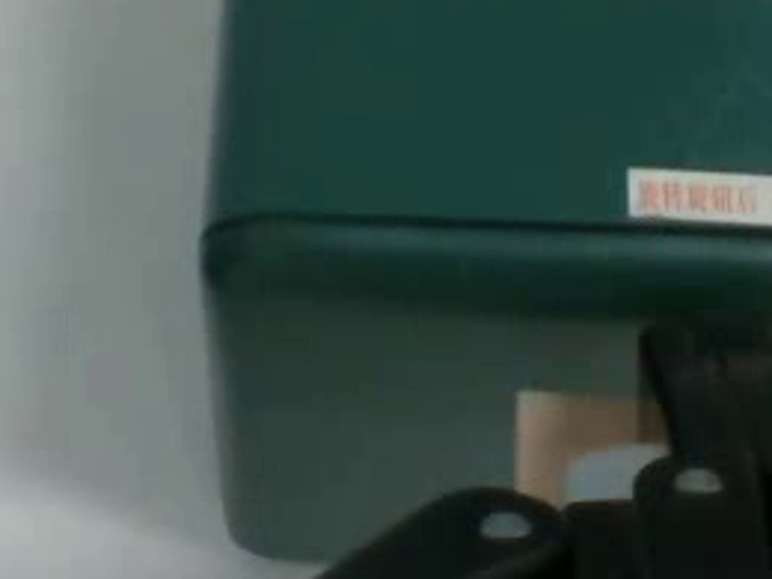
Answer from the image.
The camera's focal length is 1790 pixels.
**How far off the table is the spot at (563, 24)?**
16.1cm

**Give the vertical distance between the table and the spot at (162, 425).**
0.0cm

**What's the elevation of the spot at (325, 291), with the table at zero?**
15.2cm

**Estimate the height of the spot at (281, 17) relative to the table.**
15.9cm

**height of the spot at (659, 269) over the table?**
15.8cm

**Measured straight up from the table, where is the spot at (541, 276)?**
15.6cm

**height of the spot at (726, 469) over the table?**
20.2cm

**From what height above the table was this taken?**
34.2cm

